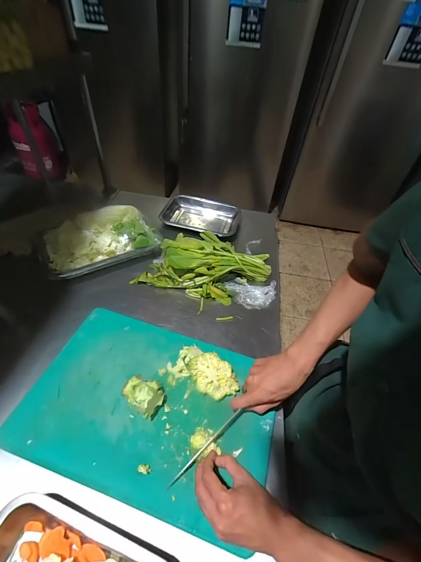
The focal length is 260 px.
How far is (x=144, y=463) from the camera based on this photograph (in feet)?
1.41

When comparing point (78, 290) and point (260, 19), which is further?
point (260, 19)

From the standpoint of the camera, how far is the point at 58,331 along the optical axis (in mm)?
588

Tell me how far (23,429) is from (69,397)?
0.08m

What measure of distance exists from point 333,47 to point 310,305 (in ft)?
4.84

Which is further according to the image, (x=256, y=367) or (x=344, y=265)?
(x=344, y=265)

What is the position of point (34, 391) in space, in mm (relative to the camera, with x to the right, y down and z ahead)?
(-328, 206, 488)

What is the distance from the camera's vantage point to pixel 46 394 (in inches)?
19.01

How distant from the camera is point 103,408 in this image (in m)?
0.47

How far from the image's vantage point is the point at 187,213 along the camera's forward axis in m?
0.94

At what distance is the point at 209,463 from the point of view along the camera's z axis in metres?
0.40

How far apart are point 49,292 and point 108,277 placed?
14.0 centimetres

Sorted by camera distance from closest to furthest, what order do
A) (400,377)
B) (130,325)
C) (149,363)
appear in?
(400,377) < (149,363) < (130,325)

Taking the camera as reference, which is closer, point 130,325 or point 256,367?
point 256,367

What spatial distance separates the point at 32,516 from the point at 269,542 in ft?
1.10

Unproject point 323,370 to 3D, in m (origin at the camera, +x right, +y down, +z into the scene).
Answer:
(0.183, 0.144, 0.423)

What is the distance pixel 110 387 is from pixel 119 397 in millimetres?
29

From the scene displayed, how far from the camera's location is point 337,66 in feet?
5.04

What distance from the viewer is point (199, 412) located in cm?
49.0

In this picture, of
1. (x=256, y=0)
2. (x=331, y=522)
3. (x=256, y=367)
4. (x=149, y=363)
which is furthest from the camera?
(x=256, y=0)

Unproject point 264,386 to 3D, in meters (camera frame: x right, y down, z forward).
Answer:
(0.095, 0.184, 0.455)

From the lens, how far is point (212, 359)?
0.51 m

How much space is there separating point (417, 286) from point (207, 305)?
0.46m
